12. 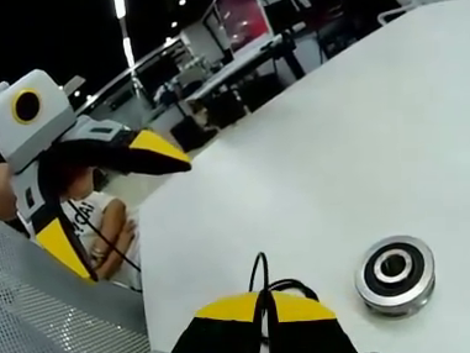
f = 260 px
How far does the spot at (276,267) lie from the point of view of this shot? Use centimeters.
approximately 17.7 cm
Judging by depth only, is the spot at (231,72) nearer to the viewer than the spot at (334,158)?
no
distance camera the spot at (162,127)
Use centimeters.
approximately 371.5 cm
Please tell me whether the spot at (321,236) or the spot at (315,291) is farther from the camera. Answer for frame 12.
the spot at (321,236)
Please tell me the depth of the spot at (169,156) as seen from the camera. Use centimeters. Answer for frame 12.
approximately 17.0 cm
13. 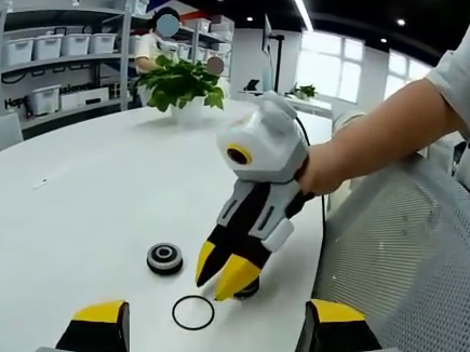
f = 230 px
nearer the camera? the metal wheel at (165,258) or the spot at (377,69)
the metal wheel at (165,258)
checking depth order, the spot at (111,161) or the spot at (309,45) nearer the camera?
the spot at (111,161)
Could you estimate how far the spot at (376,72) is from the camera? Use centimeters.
approximately 422.7 cm
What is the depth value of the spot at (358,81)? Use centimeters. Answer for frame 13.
approximately 447.5 cm
